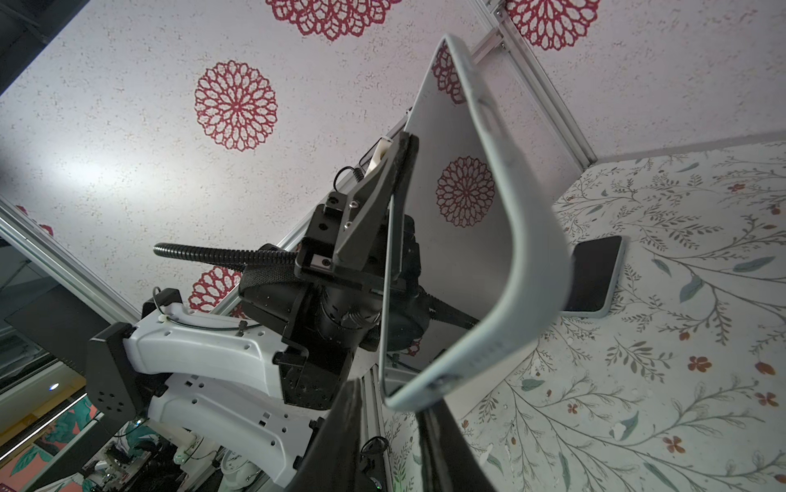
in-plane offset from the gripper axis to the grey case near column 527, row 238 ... 1 inch right, 3 inches up
